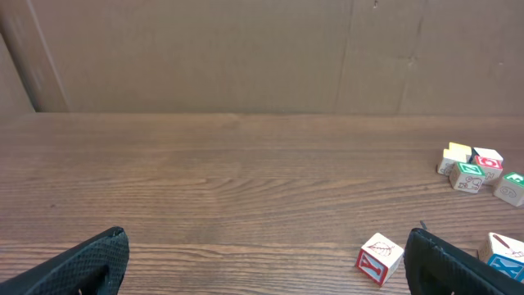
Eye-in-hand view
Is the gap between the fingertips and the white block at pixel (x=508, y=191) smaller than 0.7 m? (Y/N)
Y
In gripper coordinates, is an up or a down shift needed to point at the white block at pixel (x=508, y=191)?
down
